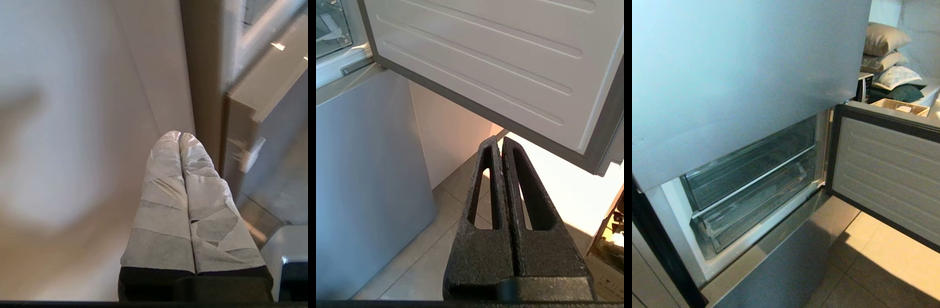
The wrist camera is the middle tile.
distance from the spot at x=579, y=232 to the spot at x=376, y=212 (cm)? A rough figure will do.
Roughly 77 centimetres in a straight line.
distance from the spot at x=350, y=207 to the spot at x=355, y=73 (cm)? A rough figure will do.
Roughly 36 centimetres in a straight line.
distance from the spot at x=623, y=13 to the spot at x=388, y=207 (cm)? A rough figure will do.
Roughly 80 centimetres in a straight line.
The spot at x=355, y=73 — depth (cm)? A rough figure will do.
About 64 centimetres from the camera.
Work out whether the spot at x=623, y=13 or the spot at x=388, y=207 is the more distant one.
the spot at x=388, y=207
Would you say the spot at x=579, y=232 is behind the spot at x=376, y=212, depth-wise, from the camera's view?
Yes
